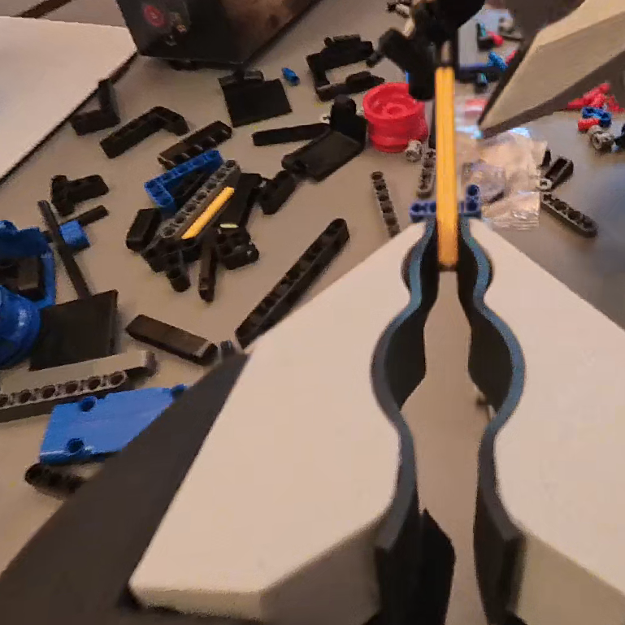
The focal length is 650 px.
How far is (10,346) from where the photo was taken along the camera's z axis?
0.914ft

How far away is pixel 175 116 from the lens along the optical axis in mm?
365

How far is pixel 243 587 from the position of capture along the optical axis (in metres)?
0.07

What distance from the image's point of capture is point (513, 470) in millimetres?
74

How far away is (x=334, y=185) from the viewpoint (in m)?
0.31

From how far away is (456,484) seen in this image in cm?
20.7
